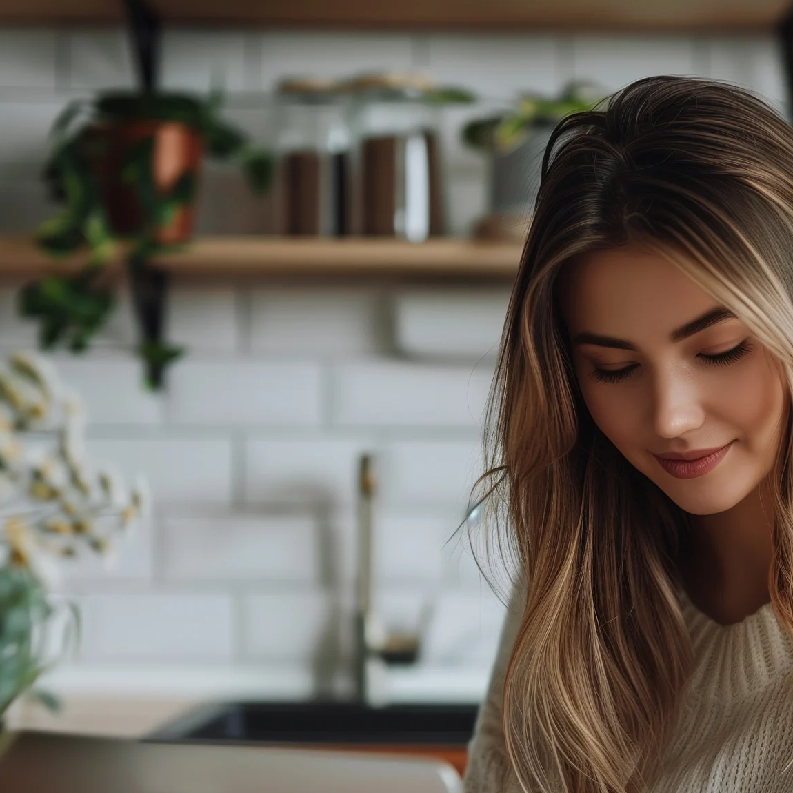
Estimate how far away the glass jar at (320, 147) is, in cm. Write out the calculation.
Edge pixels: (314, 78), (314, 236)
True size ≈ 25.7 cm
Apparent size = 236 − 78 = 158 px
Focal length ≈ 1540 px
Depth = focal length × true size ÷ apparent size = 1540 × 25.7 ÷ 158 = 250.5 cm
